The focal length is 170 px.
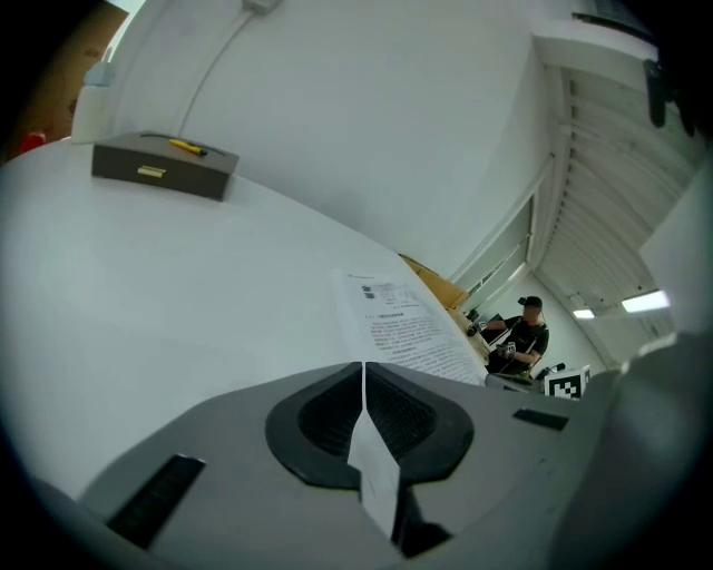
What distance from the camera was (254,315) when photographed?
5.30 inches

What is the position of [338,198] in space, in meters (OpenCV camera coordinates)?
(-0.080, -0.328, 0.601)

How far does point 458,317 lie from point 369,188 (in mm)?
1918

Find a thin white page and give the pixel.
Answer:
[374, 468]

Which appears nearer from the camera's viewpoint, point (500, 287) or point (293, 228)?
point (293, 228)

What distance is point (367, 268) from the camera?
1.203ft

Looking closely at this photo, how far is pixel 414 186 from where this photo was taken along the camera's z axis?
2.230ft

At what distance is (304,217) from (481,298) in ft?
15.188

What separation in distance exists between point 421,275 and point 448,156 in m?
0.725

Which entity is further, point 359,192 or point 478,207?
point 478,207

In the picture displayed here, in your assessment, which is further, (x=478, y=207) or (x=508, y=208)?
(x=508, y=208)

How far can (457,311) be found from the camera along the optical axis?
6.999 ft

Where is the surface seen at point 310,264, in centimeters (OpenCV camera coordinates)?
(-7.4, -3.0, 24.7)

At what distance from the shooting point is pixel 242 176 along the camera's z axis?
412 millimetres

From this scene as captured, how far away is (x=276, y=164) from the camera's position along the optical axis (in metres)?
0.435

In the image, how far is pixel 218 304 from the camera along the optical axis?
0.388ft

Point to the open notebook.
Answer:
(408,322)

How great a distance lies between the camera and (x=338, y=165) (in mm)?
512

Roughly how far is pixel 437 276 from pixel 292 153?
120.4 centimetres
